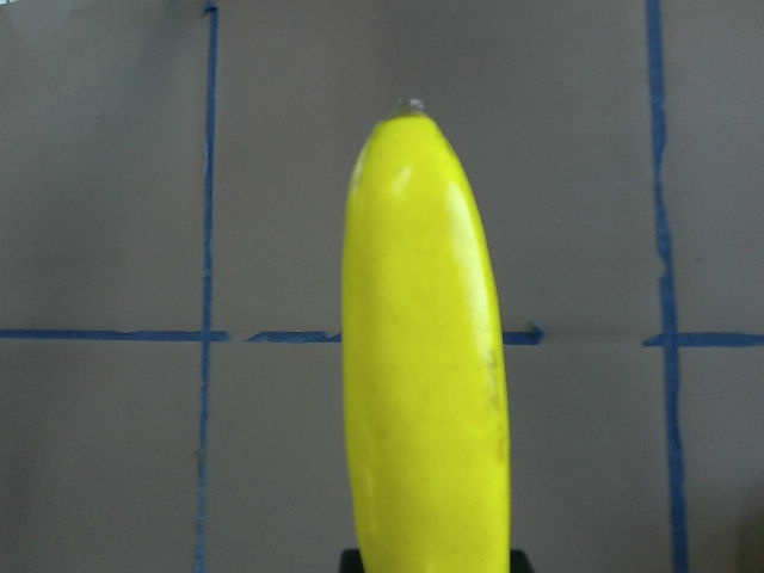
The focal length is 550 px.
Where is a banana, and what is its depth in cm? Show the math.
Position in the image: (423, 349)
Opposite edges: (343, 340), (500, 335)
Span in the image = √((500 − 343)² + (340 − 335)²) = 157 px
Actual span ≈ 3.4 cm
Depth = focal length × actual span ÷ span in the image = 550 × 3.4 ÷ 157 = 11.9 cm
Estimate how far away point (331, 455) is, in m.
0.473
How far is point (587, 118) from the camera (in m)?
0.427
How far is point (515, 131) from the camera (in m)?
0.445
